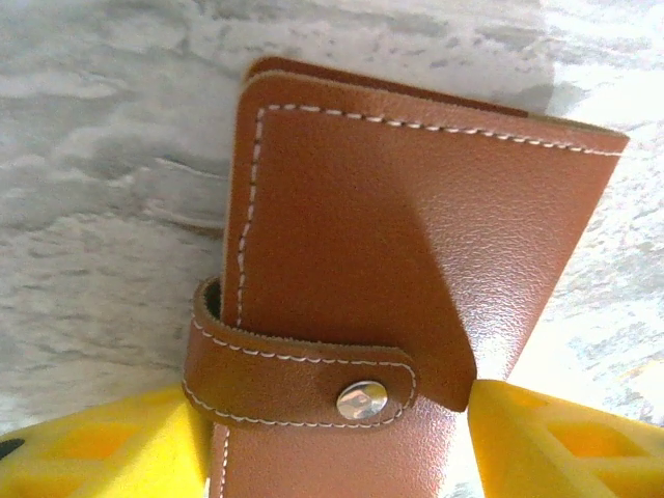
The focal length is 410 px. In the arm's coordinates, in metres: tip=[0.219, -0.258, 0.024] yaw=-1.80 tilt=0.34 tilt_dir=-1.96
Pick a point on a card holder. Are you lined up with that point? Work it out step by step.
Card holder: at (415, 249)
Where the gripper would land: (342, 402)
Error right in the image ≈ 0.011 m
Error up in the image ≈ 0.042 m
Image right, in the arm's axes = (cos(yaw), sin(yaw)) = (cos(-1.80), sin(-1.80)) = (-0.227, -0.974)
Image up, in the arm's axes = (-sin(yaw), cos(yaw)) = (0.974, -0.227)
Move = error right × image right + error up × image up = 0.011 × (-0.227, -0.974) + 0.042 × (0.974, -0.227) = (0.038, -0.020) m
Target = tip + move = (0.219, -0.258) + (0.038, -0.020) = (0.257, -0.278) m
Length of the move = √(0.038² + (-0.020)²) = 0.043 m
Lined up (within 0.02 m)? 0.043 ≥ 0.02, so no
